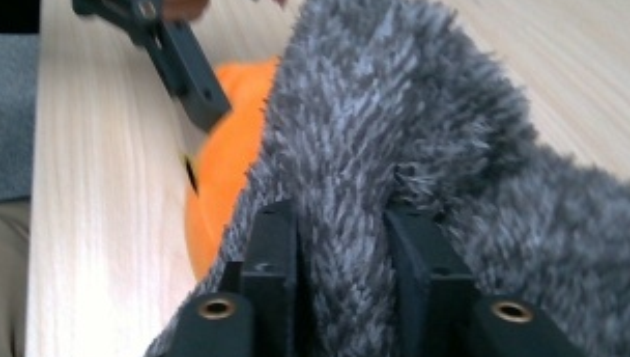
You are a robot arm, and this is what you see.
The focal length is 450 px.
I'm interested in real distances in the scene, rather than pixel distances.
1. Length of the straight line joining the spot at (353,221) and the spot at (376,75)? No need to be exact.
4cm or so.
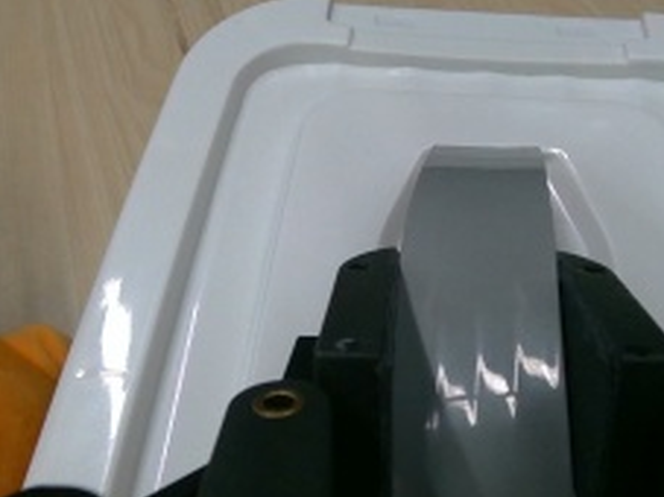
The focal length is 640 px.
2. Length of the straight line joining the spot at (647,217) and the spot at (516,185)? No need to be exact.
7cm or so.
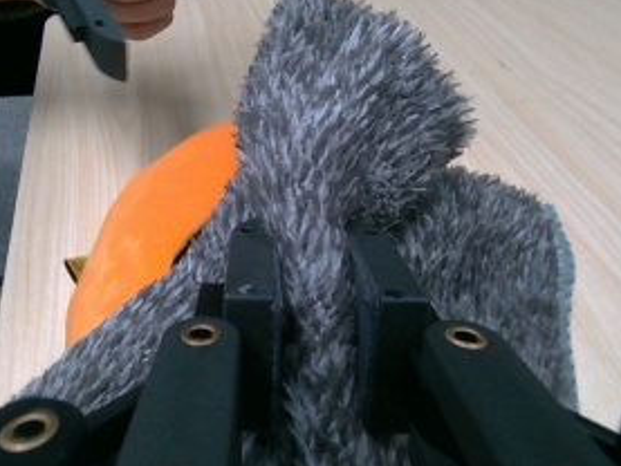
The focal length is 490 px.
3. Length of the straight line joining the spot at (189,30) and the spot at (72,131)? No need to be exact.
15cm or so.
